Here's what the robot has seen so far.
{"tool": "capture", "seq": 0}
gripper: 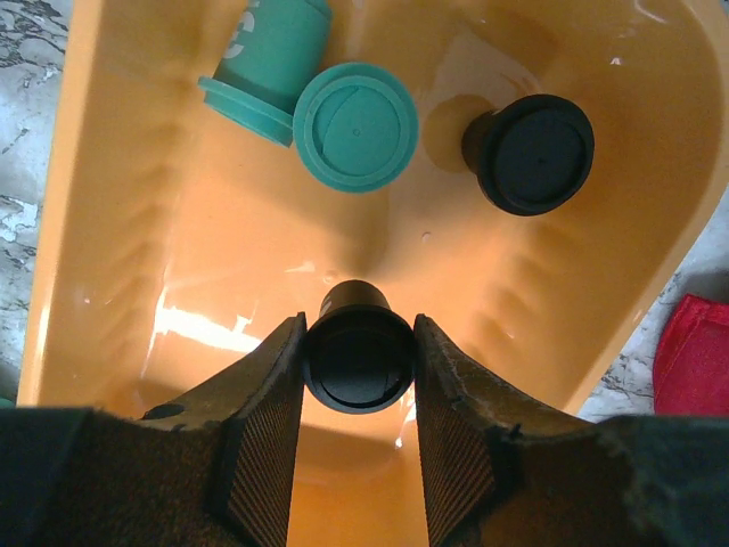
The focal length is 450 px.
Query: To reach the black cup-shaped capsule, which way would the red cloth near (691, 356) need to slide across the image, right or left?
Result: left
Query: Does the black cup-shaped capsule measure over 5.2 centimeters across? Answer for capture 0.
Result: No.
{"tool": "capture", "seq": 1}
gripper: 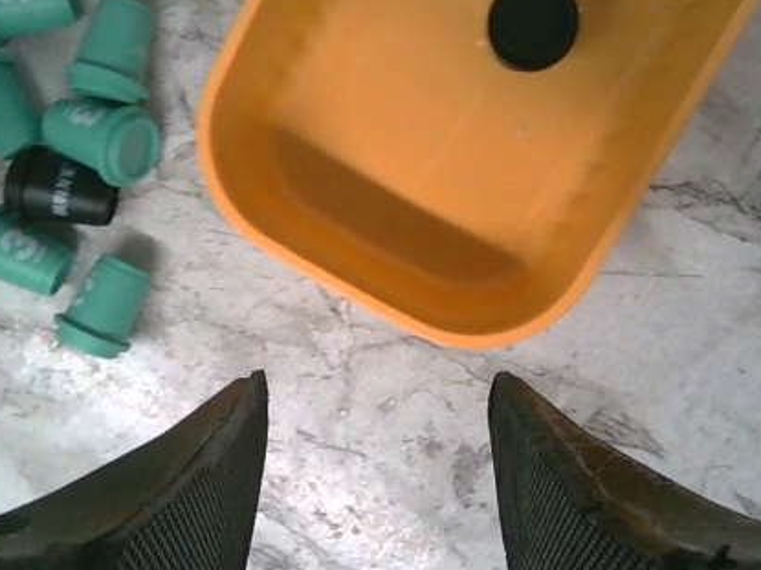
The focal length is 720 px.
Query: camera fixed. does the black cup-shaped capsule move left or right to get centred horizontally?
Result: right
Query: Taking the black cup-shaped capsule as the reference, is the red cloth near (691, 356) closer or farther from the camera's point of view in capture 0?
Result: farther
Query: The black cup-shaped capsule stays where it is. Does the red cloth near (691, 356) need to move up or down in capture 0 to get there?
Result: up
